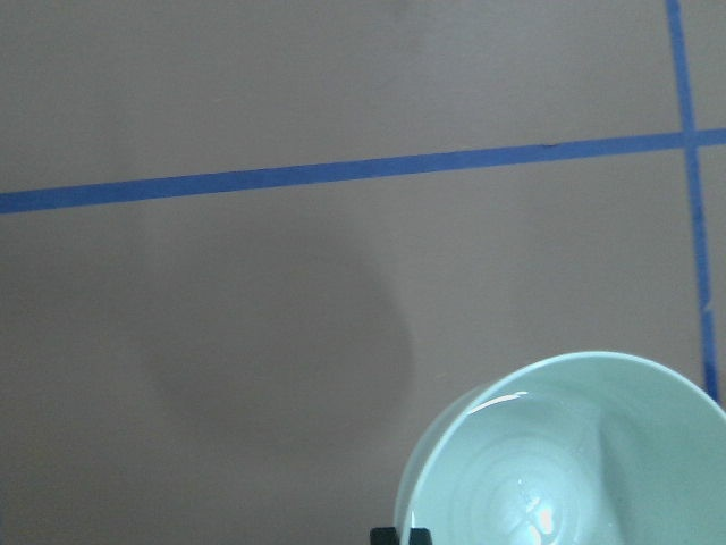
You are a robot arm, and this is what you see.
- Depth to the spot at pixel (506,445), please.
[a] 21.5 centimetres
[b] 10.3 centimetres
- [a] 21.5 centimetres
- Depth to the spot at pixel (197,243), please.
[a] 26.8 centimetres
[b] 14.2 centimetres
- [a] 26.8 centimetres
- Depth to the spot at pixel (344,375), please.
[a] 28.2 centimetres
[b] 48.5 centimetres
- [a] 28.2 centimetres
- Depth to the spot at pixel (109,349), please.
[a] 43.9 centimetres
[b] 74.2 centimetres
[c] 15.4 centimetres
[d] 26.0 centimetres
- [d] 26.0 centimetres
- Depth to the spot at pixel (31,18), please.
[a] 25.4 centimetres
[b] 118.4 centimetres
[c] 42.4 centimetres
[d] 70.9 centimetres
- [a] 25.4 centimetres
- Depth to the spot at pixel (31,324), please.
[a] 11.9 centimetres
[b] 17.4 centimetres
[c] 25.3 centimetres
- [c] 25.3 centimetres
